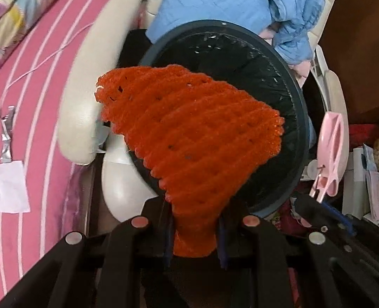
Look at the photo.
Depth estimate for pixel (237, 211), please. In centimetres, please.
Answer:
Roughly 8.9 cm.
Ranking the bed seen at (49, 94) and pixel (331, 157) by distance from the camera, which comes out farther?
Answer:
The bed seen at (49, 94) is the farther one.
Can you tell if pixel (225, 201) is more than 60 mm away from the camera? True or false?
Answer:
true
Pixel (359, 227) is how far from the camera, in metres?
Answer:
0.139 m or so.
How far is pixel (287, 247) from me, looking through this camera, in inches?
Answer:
The depth is 2.8 in.
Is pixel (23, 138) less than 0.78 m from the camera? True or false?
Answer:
true
